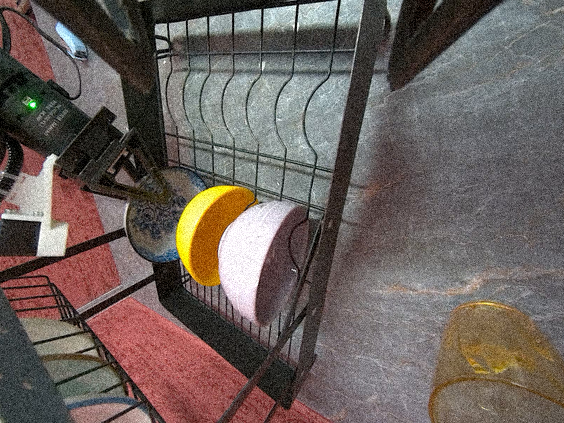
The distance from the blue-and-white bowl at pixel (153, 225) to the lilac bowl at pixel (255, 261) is nineteen centimetres.
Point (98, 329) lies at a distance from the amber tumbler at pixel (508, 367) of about eighty-three centimetres.
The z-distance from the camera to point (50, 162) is twenty centimetres.
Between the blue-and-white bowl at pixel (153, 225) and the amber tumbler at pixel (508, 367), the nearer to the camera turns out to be the amber tumbler.
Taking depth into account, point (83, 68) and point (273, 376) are sixty-three centimetres apart.
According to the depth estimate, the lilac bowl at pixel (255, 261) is eighteen centimetres from the camera.
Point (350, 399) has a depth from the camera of thirty-three centimetres.
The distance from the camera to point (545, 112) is sixteen centimetres.
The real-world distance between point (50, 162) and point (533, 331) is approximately forty centimetres.
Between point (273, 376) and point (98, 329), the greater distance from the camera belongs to point (98, 329).
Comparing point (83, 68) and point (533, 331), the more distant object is point (83, 68).
